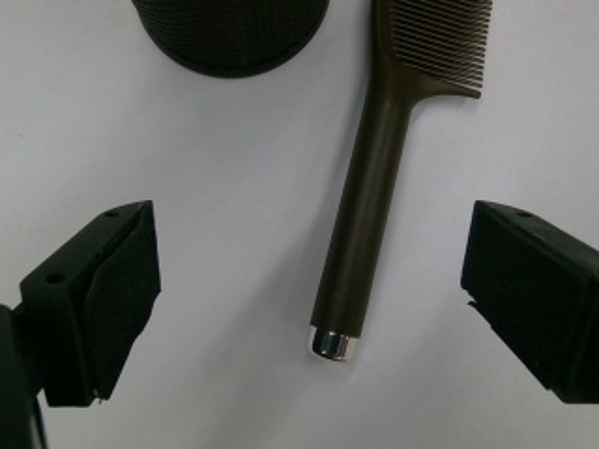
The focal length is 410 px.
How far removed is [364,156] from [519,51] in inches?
3.44

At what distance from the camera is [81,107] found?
16.8 centimetres

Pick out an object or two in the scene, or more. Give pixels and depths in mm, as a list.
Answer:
- comb (367, 197): 150 mm

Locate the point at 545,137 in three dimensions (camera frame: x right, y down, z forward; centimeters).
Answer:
(10.3, -3.6, 17.2)

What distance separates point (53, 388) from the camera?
68mm

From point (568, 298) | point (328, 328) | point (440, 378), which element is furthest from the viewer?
point (440, 378)

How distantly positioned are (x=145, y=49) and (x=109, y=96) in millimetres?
25

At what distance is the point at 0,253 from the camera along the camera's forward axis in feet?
0.53

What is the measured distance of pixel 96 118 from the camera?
168 mm

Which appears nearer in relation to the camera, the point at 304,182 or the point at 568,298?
the point at 568,298

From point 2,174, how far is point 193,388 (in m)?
0.12

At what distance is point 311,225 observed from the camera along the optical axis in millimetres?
166

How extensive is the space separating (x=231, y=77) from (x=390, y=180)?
7.9 cm

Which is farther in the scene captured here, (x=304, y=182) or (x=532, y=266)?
(x=304, y=182)

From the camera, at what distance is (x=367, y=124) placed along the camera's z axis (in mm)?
156

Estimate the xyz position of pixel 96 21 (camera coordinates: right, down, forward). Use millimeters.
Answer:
(-88, -88, 172)

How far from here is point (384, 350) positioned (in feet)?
0.53

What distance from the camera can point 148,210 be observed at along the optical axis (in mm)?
94
